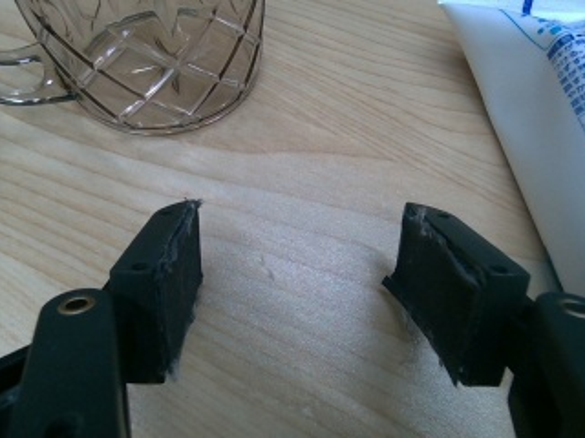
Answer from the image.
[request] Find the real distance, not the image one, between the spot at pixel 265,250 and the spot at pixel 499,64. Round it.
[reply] 4 inches
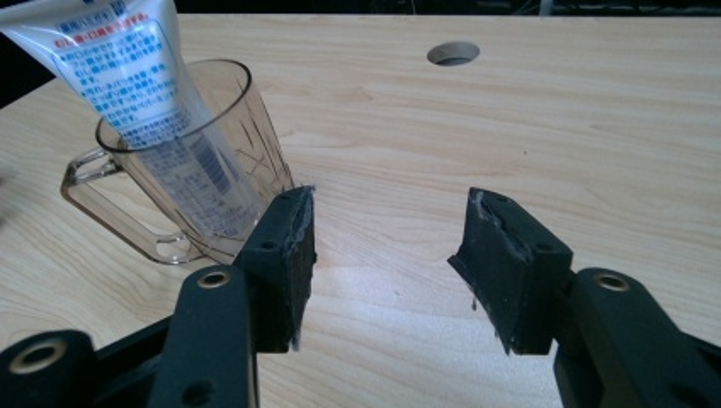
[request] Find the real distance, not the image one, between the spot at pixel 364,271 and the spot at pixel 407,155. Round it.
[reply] 4 inches
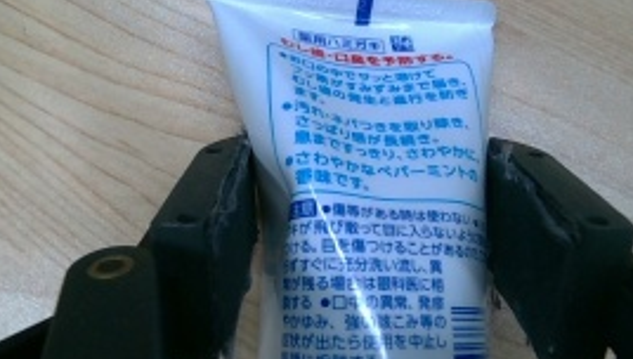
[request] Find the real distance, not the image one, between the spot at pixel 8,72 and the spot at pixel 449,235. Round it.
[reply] 4 inches
